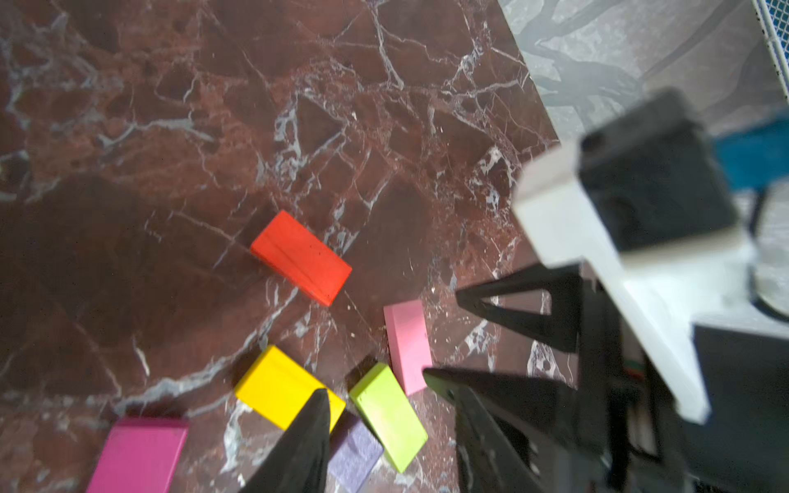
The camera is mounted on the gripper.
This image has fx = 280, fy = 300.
Q: Can you confirm the red block at 286,245 lies to the right of the end effector?
A: Nope.
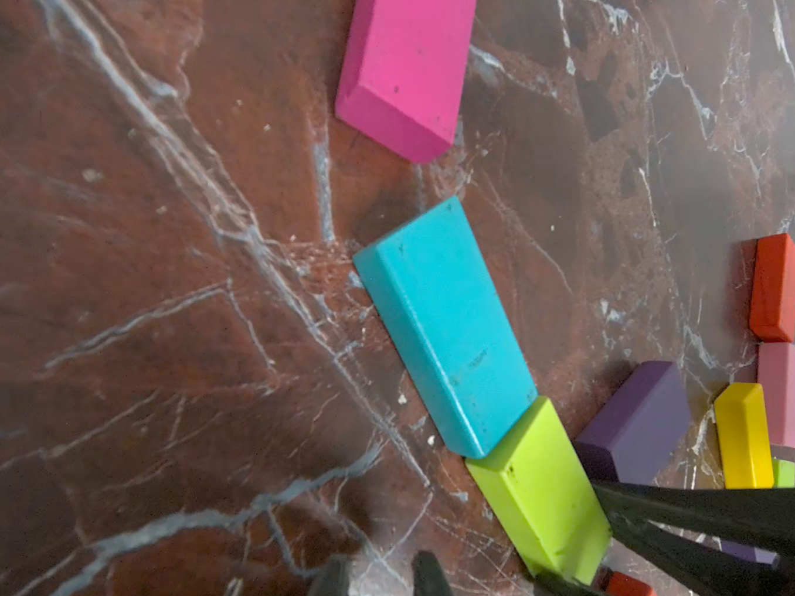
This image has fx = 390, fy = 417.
Q: Can you confirm the teal block at 425,276 lies to the right of the end effector?
A: Yep.
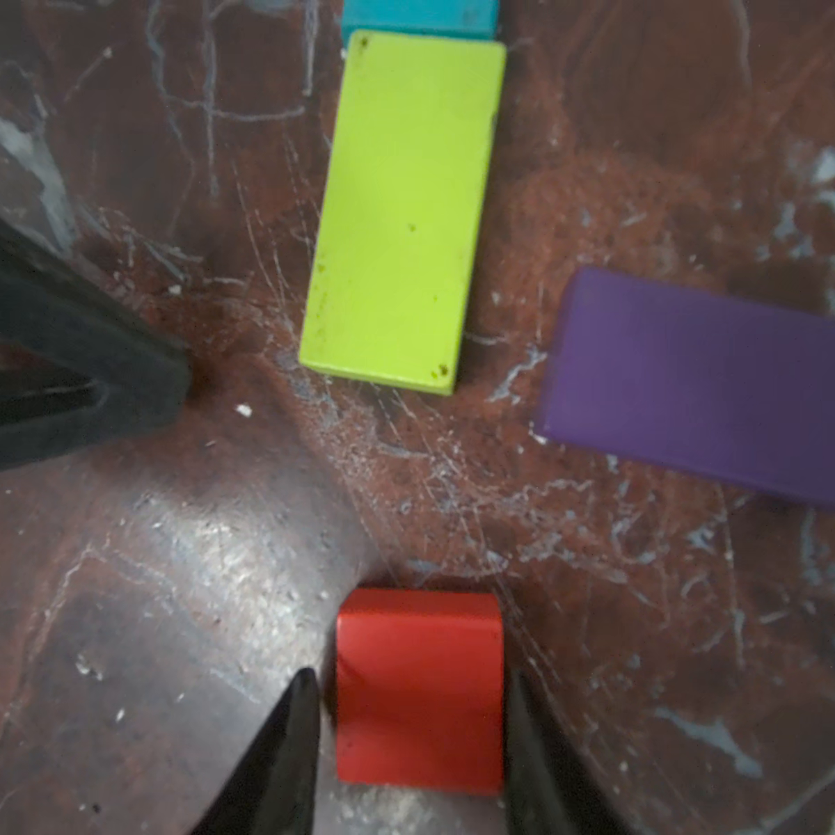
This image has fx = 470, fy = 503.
Q: Can you confirm the purple bar lies to the right of the end effector?
A: Yep.
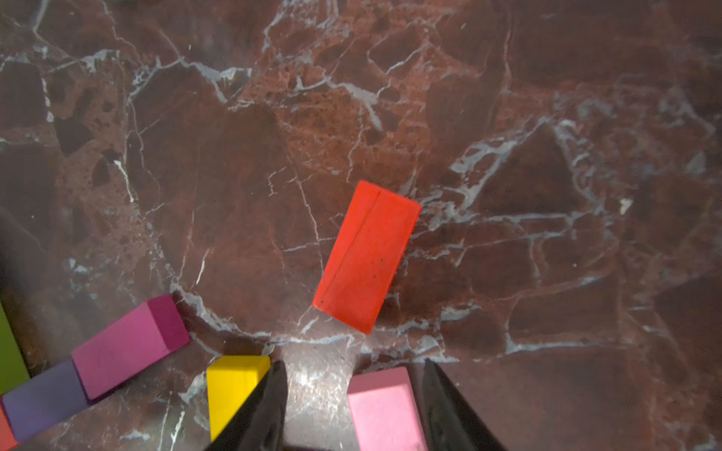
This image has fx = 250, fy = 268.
Q: Can you confirm the red block at 382,215 lies to the right of the end effector?
A: Yep.
